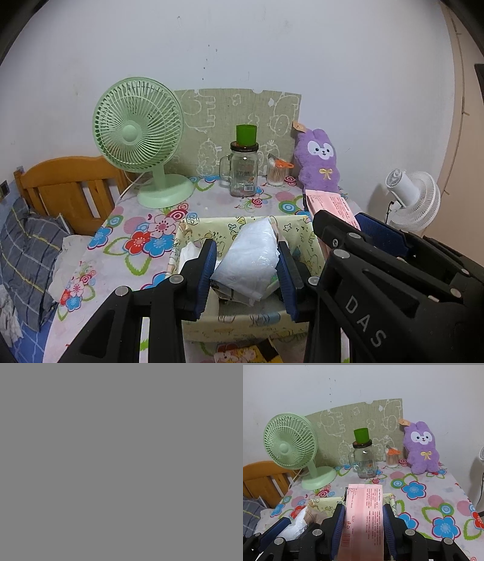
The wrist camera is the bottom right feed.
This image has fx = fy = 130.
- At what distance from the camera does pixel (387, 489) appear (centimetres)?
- About 42 centimeters.
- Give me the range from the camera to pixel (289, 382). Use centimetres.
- About 46 centimeters.
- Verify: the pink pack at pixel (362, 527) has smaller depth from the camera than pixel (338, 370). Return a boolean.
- True
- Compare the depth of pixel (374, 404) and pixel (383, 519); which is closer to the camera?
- Pixel (383, 519).
